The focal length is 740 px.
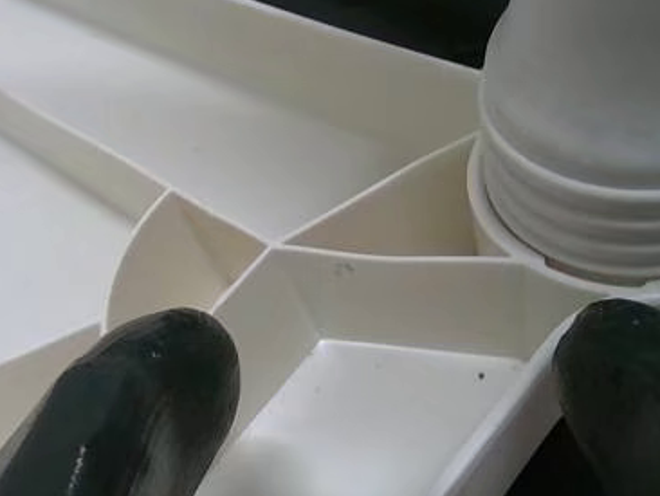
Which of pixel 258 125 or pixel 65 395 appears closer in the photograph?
pixel 65 395

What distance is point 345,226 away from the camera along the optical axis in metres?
0.154

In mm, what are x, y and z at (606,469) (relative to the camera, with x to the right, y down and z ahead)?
(33, 26, 85)

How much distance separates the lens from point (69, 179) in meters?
0.215

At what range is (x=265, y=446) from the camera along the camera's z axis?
0.146 metres

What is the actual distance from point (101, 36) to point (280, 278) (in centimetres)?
15.3

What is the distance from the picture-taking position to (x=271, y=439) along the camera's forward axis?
0.147m

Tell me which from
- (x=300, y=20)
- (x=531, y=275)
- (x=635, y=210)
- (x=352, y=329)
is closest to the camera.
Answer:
(x=635, y=210)

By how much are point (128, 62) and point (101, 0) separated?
0.022 m

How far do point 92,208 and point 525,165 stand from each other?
0.440 ft

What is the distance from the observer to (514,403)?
108 mm

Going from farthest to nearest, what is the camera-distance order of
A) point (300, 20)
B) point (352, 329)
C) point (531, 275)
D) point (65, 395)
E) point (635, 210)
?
point (300, 20) → point (352, 329) → point (531, 275) → point (635, 210) → point (65, 395)

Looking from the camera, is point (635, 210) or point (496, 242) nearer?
point (635, 210)

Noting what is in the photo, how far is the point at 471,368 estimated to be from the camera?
0.138 m

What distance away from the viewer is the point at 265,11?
0.197 meters

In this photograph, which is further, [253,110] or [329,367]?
[253,110]

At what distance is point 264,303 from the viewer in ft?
0.476

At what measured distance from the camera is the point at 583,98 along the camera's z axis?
99 millimetres

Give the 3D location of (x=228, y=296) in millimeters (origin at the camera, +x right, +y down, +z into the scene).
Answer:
(-19, 9, 140)

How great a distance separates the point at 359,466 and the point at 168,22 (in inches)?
6.05

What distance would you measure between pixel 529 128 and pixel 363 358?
6.2cm

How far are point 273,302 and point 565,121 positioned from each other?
0.068m

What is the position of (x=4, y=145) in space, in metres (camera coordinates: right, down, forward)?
(-0.103, -0.033, 0.235)
